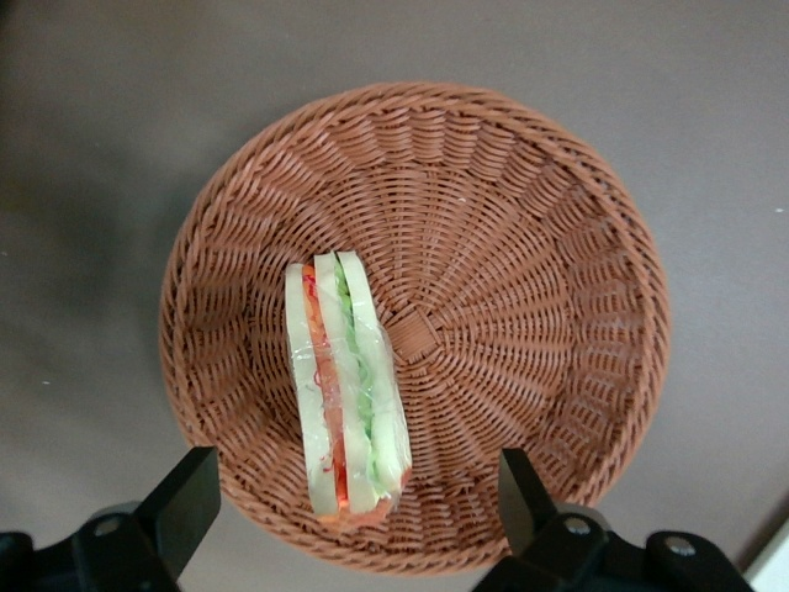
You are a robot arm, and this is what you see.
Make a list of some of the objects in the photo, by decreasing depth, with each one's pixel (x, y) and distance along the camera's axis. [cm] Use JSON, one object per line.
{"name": "brown wicker basket", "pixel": [518, 283], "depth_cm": 30.7}
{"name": "wrapped sandwich", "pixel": [358, 459], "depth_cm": 22.5}

